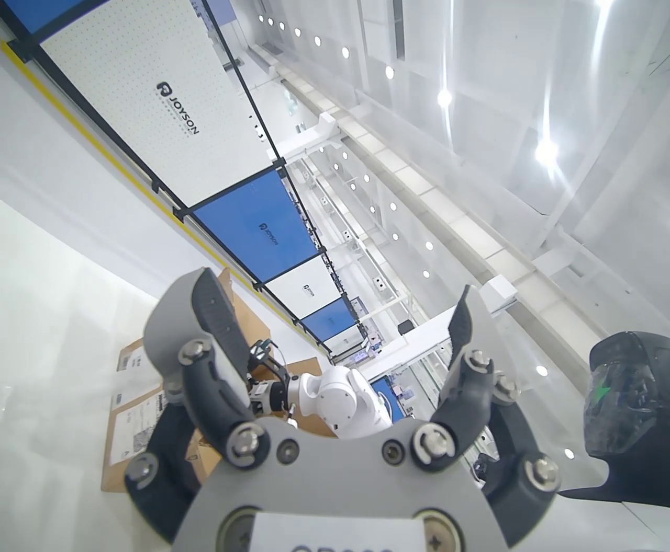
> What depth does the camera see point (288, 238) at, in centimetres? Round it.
Around 332 centimetres.
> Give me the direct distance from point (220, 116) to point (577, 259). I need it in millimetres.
I get 5656 millimetres.
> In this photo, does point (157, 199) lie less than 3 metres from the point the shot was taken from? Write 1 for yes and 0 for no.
1
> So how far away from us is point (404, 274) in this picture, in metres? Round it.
I'd say 6.93 metres.
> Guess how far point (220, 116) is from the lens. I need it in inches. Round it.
80 inches from the camera.
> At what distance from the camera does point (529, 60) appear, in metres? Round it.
Estimated at 2.99 metres.
